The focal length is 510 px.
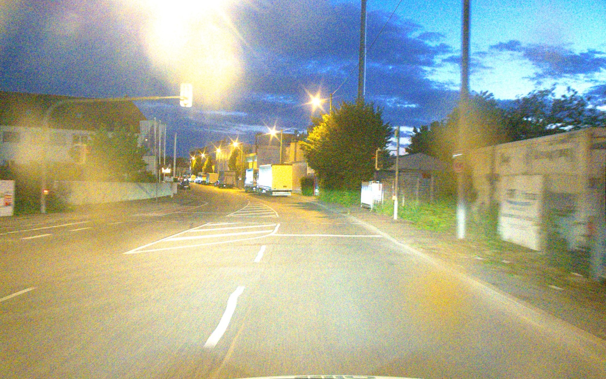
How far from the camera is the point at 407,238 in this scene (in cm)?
1558

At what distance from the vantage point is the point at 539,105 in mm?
37145

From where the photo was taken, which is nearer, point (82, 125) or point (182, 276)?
point (182, 276)

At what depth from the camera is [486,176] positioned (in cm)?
1582

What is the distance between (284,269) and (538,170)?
6.82 meters

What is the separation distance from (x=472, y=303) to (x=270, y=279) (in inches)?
137

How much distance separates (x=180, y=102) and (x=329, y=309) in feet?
63.6

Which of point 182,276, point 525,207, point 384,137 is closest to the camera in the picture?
point 182,276

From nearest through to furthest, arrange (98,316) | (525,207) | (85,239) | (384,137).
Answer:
(98,316)
(525,207)
(85,239)
(384,137)

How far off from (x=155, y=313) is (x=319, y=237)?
35.8 ft

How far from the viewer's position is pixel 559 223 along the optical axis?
37.4ft

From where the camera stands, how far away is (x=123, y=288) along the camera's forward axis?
25.9 ft

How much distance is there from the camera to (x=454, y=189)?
17.2m

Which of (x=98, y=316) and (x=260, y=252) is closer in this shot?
(x=98, y=316)

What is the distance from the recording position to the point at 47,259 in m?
10.8

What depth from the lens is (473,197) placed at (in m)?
16.5

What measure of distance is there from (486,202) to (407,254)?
4.47 metres

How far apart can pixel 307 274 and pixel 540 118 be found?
3036cm

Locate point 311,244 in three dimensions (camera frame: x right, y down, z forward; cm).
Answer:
(10, 160, 1465)

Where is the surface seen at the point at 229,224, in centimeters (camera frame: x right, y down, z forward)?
(-346, 160, 2244)

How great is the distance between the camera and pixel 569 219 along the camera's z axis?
36.0 ft

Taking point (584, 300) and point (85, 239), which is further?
point (85, 239)

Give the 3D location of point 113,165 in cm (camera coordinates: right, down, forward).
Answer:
(-1331, -133, 3489)
